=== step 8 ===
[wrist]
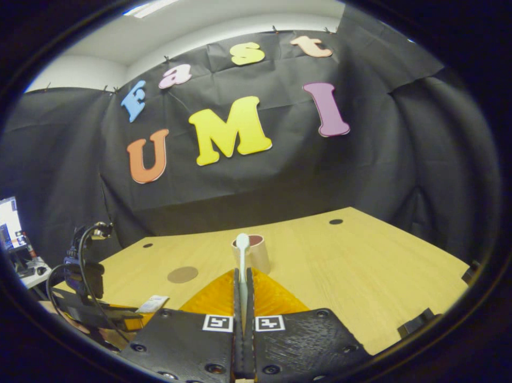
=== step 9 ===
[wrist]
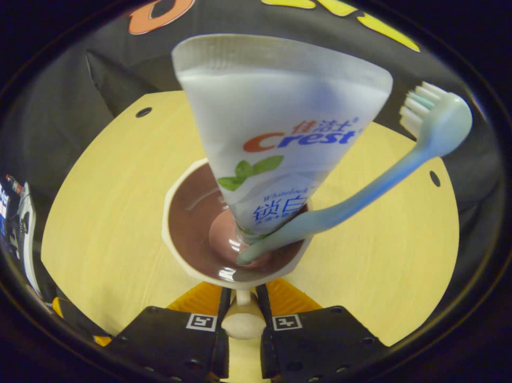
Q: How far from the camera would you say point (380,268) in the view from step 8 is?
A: 9.9 inches.
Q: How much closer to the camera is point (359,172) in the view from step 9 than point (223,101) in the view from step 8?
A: 17.4 inches.
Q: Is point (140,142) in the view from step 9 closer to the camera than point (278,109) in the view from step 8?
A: Yes.
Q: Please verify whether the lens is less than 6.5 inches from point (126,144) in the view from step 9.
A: No.
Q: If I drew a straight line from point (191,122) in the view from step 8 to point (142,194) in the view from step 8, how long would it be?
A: 20.1 inches.
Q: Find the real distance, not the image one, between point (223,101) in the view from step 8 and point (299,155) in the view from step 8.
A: 18.3 inches.
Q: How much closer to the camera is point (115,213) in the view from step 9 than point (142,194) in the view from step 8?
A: 22.4 inches.
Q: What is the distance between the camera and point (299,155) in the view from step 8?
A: 26.6 inches.
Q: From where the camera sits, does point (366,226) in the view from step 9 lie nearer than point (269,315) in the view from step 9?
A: No.
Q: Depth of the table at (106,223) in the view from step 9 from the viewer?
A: 8.0 inches.
